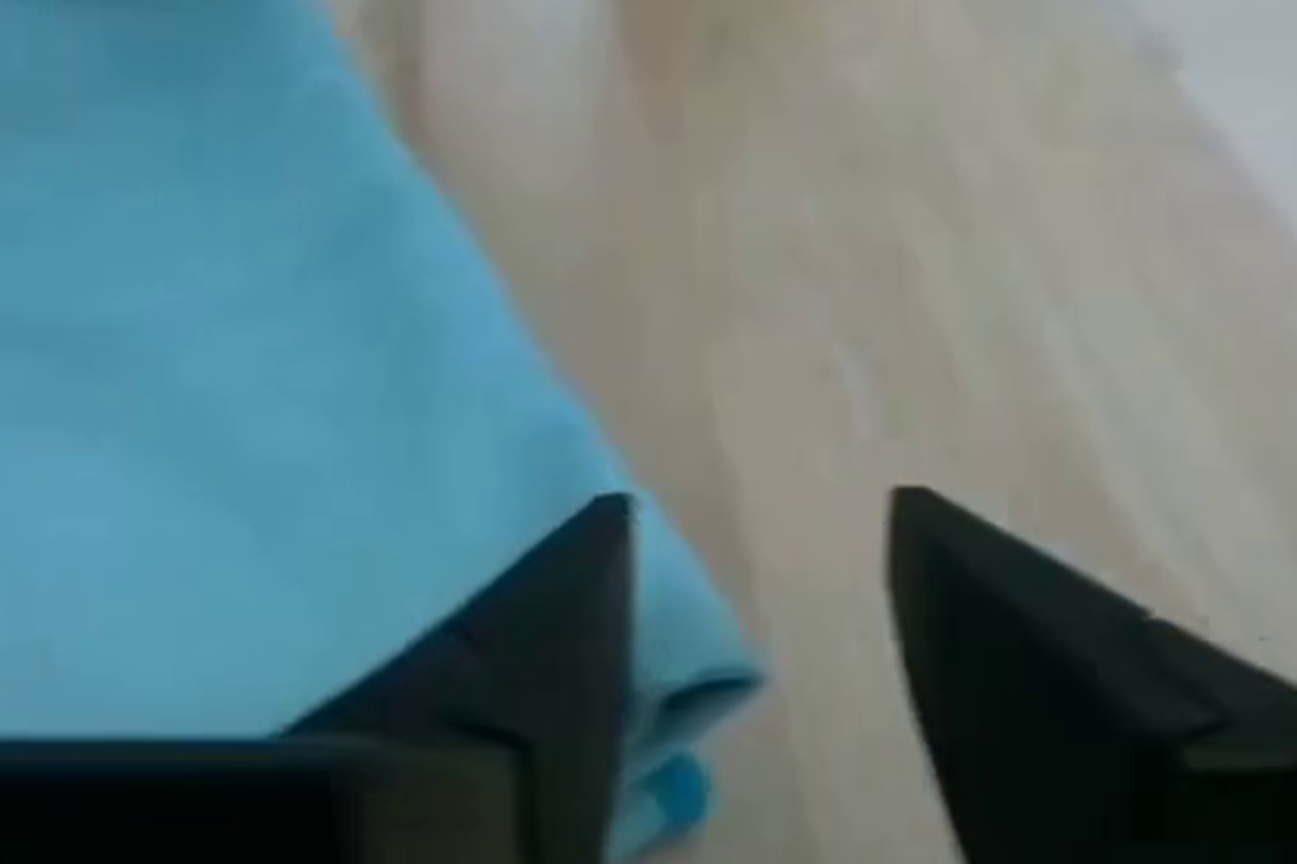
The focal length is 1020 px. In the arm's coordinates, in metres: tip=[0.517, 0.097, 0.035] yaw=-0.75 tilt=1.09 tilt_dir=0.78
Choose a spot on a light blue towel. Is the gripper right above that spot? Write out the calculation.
Light blue towel: at (233, 435)
Spot straight below the gripper: (720, 666)
Offset right in the picture ≈ -0.073 m
Offset up in the picture ≈ 0.036 m
Picture right, in the arm's axes = (cos(yaw), sin(yaw)) = (cos(-0.75), sin(-0.75)) = (0.732, -0.682)
Picture up, in the arm's axes = (-sin(yaw), cos(yaw)) = (0.682, 0.732)
Move = offset right * picture right + offset up * picture up = -0.073 * (0.732, -0.682) + 0.036 * (0.682, 0.732) = (-0.029, 0.076) m
New position = tip + move = (0.517, 0.097) + (-0.029, 0.076) = (0.488, 0.173) m
Length of the move = sqrt((-0.029)^2 + 0.076^2) = 0.081 m
Lined up (within 0.02 m)? 0.081 >= 0.02, so no
